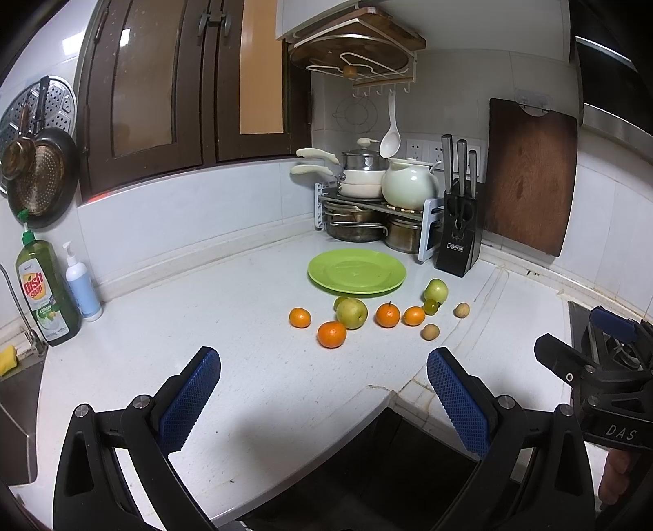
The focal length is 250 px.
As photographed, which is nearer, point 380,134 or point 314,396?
point 314,396

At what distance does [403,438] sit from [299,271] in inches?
16.73

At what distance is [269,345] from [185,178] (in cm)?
47.1

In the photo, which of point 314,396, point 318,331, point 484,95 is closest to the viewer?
point 314,396

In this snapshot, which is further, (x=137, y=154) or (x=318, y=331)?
(x=137, y=154)

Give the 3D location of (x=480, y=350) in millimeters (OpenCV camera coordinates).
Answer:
(253, 118, 336)

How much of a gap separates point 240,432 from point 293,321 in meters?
0.20

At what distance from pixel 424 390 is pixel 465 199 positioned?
405mm

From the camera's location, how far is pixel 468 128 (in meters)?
0.54

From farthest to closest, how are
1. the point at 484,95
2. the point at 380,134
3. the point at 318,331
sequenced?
the point at 380,134 > the point at 484,95 > the point at 318,331

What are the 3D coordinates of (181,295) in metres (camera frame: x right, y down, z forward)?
(-0.315, 0.041, 0.492)

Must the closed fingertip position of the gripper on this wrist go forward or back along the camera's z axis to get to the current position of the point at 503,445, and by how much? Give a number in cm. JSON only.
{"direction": "back", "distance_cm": 8.7}

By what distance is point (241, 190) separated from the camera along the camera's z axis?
652 millimetres

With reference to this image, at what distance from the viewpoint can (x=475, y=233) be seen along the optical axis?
1.675ft

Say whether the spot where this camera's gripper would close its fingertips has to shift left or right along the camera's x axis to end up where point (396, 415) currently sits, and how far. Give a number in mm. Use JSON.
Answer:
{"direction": "right", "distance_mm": 96}

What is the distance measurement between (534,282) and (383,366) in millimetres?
557

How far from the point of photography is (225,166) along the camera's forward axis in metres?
0.63

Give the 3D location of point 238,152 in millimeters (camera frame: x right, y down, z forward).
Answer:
(-258, -373, 658)

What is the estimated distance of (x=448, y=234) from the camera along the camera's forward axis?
1.817 ft

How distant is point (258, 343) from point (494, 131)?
0.75 m

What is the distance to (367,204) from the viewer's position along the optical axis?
677 millimetres

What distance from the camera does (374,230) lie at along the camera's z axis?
749 mm

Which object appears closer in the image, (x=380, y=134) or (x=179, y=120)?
(x=179, y=120)

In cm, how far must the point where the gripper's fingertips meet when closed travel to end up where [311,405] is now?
18.6

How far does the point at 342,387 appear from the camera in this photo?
298mm

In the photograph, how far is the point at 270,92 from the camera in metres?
0.65

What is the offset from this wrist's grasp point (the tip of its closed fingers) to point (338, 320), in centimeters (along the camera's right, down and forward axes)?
(2.3, 3.4, 26.7)
